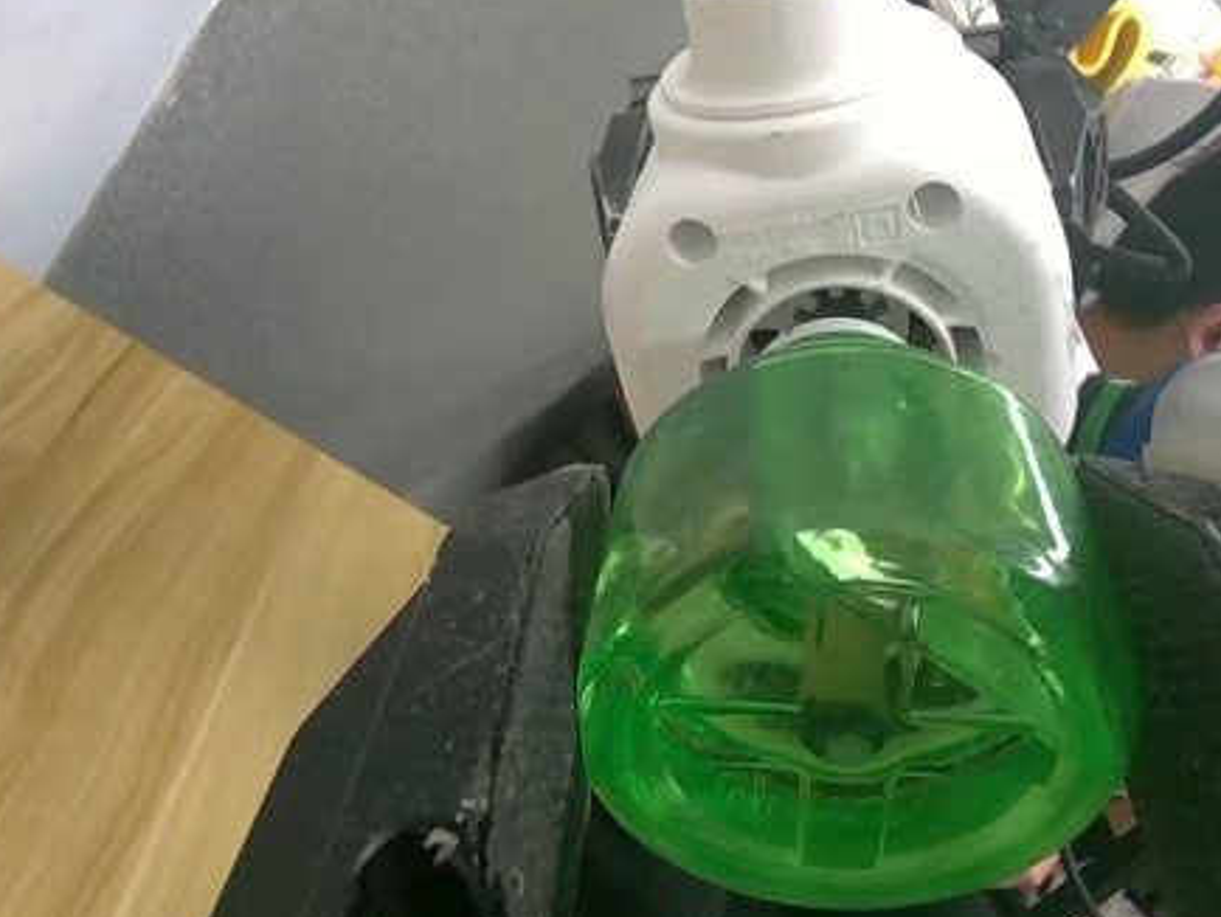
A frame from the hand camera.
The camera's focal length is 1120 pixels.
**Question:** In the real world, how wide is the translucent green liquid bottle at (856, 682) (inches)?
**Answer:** 1.6 in.

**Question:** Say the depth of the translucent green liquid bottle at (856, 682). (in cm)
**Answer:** 8.5 cm.

